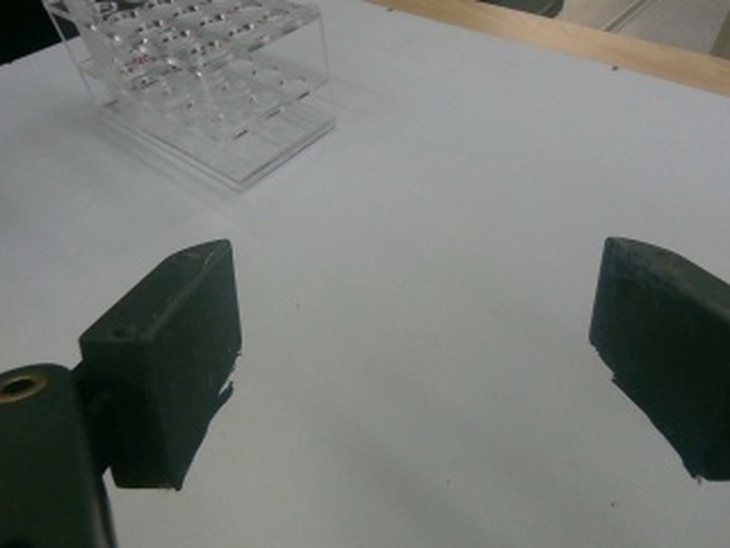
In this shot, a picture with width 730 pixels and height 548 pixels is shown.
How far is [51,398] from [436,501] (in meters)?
0.133

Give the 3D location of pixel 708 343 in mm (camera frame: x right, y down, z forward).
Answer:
(52, 10, 72)

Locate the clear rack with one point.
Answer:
(206, 78)

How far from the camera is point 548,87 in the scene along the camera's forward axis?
0.330 m

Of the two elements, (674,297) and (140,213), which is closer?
(674,297)

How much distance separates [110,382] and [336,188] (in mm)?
216

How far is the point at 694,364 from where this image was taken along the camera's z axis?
0.075 m

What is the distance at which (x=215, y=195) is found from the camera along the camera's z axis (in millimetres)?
279

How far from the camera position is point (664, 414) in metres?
0.082

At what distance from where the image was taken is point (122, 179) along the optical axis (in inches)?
11.60

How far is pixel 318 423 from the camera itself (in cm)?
18.5

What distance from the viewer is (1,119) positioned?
1.149 ft

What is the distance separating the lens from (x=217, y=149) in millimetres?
308

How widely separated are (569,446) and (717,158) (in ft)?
0.660

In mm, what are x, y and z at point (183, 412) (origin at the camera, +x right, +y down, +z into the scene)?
(-28, 21, 77)

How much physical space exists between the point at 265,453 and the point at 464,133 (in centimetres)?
21.6

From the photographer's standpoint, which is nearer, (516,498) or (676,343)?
(676,343)

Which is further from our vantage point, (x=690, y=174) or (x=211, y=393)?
(x=690, y=174)
